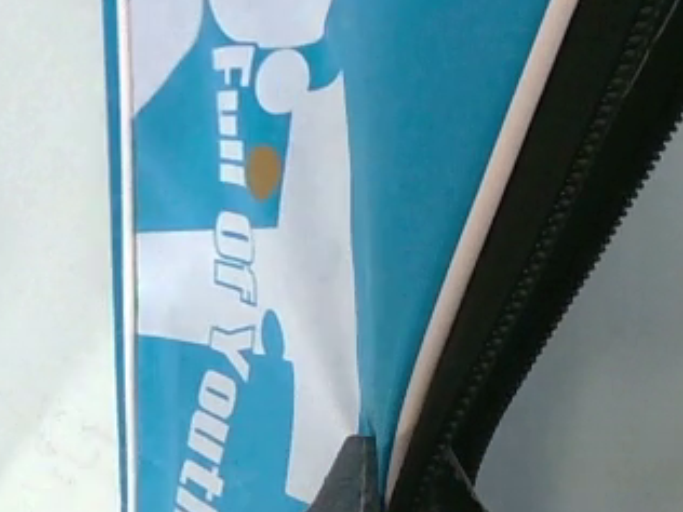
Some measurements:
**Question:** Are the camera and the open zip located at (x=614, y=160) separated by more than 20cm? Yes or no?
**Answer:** no

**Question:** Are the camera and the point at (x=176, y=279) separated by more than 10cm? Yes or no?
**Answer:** yes

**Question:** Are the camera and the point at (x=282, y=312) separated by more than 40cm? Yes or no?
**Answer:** no

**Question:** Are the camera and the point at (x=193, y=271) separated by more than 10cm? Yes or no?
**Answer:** yes

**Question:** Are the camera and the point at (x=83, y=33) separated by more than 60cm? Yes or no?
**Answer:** no

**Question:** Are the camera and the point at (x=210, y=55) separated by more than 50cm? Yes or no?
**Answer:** no

